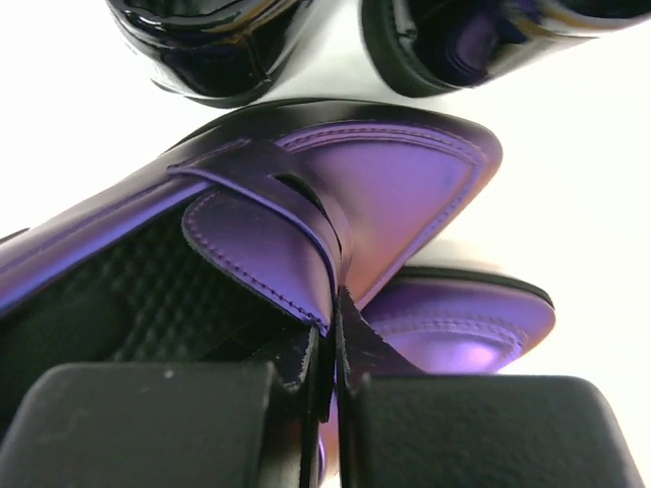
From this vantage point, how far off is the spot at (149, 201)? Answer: In camera coordinates, the spot at (149, 201) has a depth of 123 mm.
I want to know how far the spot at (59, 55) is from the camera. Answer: The distance from the camera to the spot at (59, 55) comes out to 182 mm.
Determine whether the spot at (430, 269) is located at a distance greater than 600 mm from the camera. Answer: no
